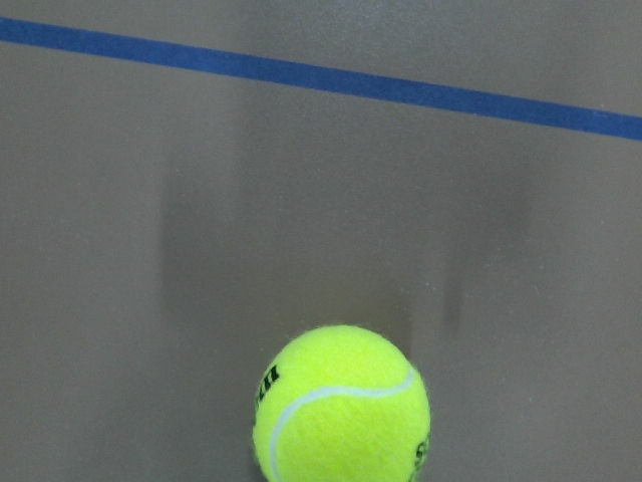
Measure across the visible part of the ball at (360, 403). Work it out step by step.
Physical span ≈ 6.4 cm
Opposite edges: (255, 403), (428, 403)
Span in the image = 428 - 255 = 173 px
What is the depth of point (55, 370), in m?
0.217
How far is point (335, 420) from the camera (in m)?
0.152
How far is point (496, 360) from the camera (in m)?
0.218
